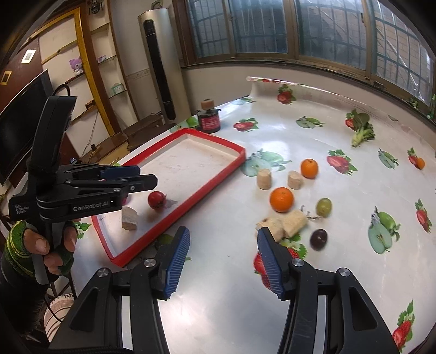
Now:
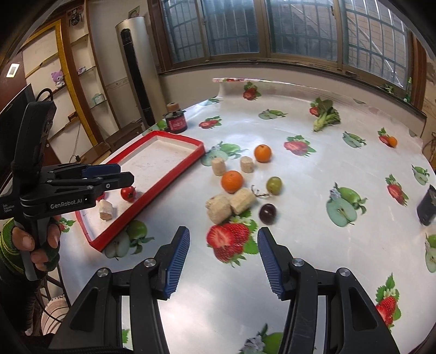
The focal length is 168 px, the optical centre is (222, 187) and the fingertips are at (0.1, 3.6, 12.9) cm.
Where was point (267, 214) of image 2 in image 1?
[319, 241]
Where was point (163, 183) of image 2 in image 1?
[201, 193]
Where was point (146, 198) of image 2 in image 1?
[181, 210]
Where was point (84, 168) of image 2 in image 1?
[103, 168]
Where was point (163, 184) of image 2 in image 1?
[200, 194]
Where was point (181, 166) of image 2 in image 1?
[221, 175]
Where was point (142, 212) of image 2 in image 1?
[174, 225]
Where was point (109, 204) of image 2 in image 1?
[133, 212]
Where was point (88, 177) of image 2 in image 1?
[107, 179]
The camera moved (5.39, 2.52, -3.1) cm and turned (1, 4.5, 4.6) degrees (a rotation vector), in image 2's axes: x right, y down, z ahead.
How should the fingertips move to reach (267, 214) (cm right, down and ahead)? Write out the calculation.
In image 1: (319, 241)
Lens distortion: too large to triangulate
Estimated depth ≈ 21.7 cm
Right of the camera ≈ 6.0 cm
Down from the camera ≈ 3.6 cm
From the fingertips = (right, down, depth) - fingertips = (6.0, 3.6, 21.7) - (0.1, 3.6, 12.9) = (5.9, 0.0, 8.8) cm
Is that point where the fingertips would close? no
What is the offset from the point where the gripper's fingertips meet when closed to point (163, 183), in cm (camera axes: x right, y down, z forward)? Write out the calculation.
In image 1: (201, 193)
Lens distortion: too large to triangulate
Estimated depth ≈ 28.9 cm
Right of the camera ≈ -10.5 cm
Down from the camera ≈ -0.7 cm
From the fingertips = (right, down, depth) - fingertips = (-10.5, -0.7, 28.9) - (0.1, 3.6, 12.9) = (-10.6, -4.3, 16.0) cm
Is that point where the fingertips would close? no
